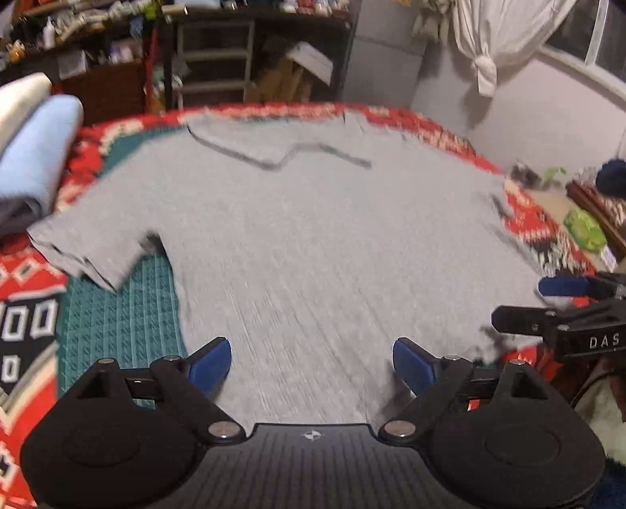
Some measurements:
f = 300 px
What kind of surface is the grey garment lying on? It is lying on a green textured mat or cloth over a red patterned cover.
If I'm looking through this camera, how far away is the green gridded mat seen at (117, 326), in inches? 6.4 inches.
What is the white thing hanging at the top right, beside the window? It is a white curtain that has been tied back.
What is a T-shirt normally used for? It is worn as clothing on the upper body.
Is the spot at pixel (150, 52) less than 100 inches out from the lens? Yes.
